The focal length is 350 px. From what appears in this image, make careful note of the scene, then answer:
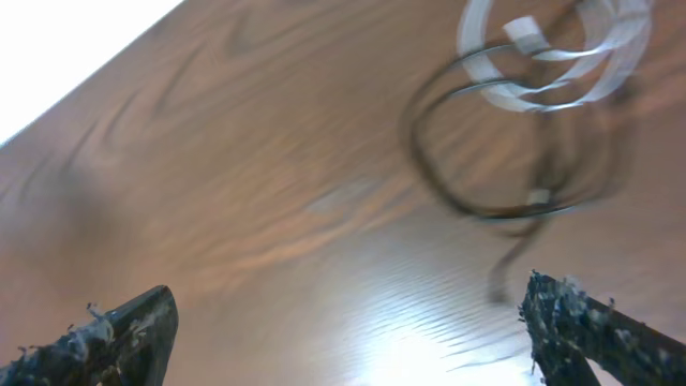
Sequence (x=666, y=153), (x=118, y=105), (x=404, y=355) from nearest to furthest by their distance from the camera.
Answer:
1. (x=666, y=153)
2. (x=404, y=355)
3. (x=118, y=105)

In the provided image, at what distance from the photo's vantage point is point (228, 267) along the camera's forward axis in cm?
43.4

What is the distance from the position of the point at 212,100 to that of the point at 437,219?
1.000ft

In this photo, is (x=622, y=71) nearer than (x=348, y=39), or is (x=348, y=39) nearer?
(x=622, y=71)

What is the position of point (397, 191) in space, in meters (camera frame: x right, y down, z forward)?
(0.060, 0.000, 0.364)

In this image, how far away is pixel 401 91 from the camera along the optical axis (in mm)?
359

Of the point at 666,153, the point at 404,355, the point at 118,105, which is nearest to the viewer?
the point at 666,153

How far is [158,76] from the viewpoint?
1.504ft

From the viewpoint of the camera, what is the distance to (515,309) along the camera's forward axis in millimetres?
332

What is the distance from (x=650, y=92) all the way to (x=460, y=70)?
0.514ft

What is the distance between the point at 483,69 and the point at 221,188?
0.324 m

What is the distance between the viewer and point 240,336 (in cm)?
43.3

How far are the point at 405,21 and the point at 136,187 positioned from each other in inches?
15.97

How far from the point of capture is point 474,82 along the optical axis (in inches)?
13.23

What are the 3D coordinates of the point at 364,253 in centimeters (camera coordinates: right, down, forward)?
(2.7, 6.7, 37.7)

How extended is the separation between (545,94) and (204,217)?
0.402 metres

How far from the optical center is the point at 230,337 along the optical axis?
1.434 ft

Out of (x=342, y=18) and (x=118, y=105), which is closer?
(x=342, y=18)

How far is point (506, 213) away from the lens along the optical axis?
1.087ft

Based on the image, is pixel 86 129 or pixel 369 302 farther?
pixel 86 129

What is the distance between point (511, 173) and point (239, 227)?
0.309 m

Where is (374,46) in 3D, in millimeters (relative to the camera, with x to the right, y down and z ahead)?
(37, -152, 366)

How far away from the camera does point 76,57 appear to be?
0.456 meters
